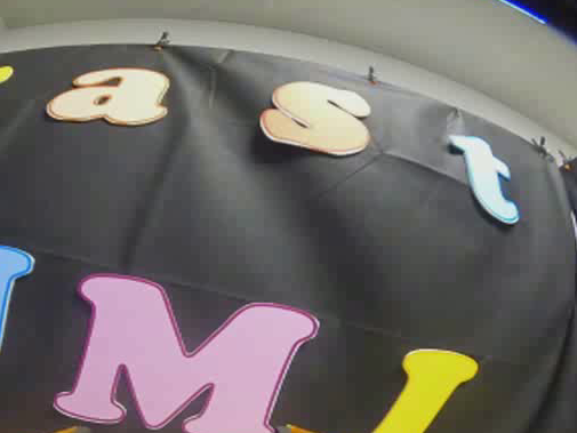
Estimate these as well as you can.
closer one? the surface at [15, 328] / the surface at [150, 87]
the surface at [15, 328]

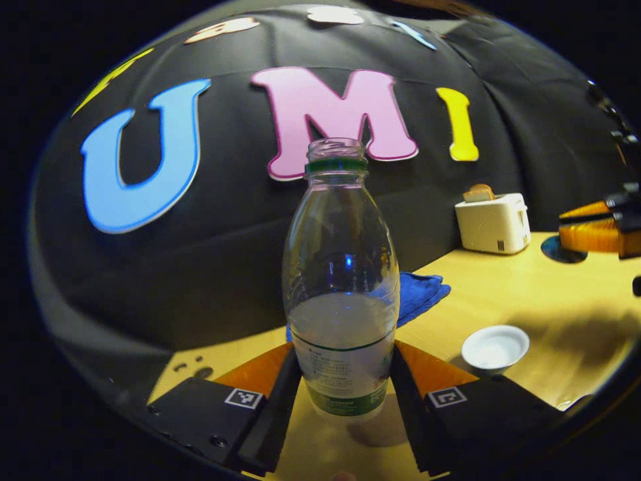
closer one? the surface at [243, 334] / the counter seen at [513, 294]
the counter seen at [513, 294]

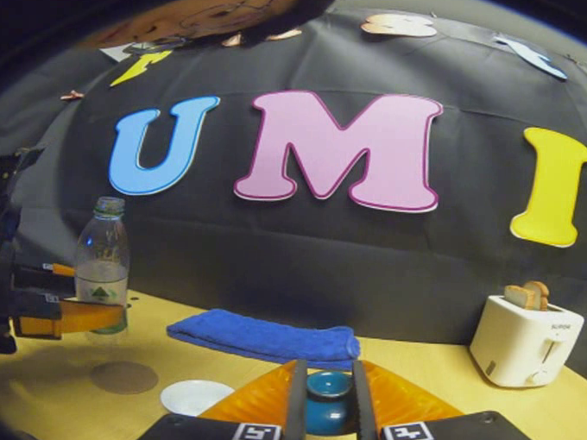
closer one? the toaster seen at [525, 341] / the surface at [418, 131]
the toaster seen at [525, 341]

